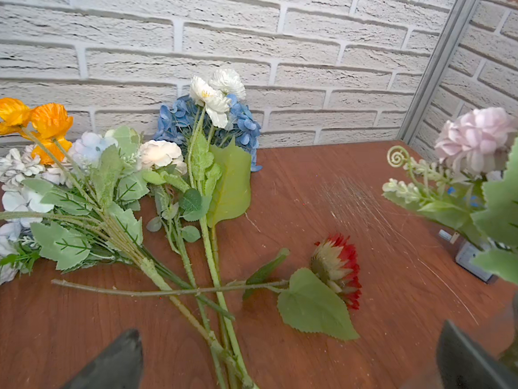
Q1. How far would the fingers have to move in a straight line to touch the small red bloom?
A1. The distance separating the small red bloom from the fingertips is 26.4 cm.

